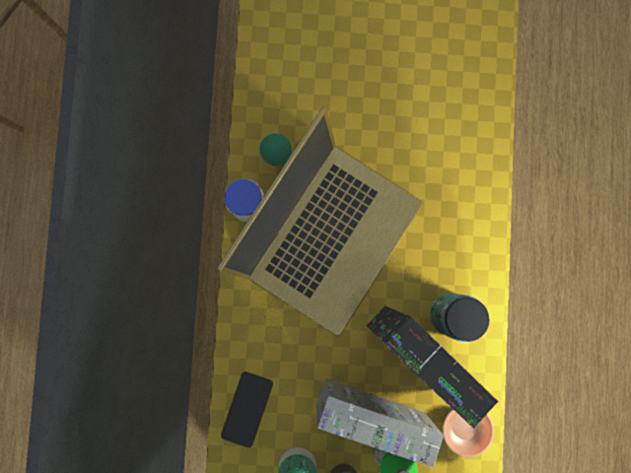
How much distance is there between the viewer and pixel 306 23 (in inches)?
45.14

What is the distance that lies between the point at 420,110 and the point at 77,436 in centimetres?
94.1

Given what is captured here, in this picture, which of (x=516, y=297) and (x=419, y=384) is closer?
(x=419, y=384)

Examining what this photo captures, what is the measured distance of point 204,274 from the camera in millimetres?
2029

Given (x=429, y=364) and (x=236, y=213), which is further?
(x=236, y=213)

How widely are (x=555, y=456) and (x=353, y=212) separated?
1501 millimetres

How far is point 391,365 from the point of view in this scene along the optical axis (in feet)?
3.606

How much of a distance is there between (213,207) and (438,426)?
4.122ft

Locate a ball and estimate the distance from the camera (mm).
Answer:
[275,149], 1060 mm

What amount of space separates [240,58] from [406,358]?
0.717m

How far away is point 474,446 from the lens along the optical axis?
1.075 metres

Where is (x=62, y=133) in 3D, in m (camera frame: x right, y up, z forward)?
(-0.425, 0.173, 0.894)

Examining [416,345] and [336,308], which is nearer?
[416,345]

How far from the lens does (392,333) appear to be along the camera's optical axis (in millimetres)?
838

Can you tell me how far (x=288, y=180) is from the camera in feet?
3.126

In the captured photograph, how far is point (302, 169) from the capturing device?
3.255 feet

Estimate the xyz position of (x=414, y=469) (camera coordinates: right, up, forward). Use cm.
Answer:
(18.1, -42.5, 97.0)

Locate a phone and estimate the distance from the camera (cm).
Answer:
[246,409], 108.0 cm

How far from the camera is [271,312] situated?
1103 millimetres
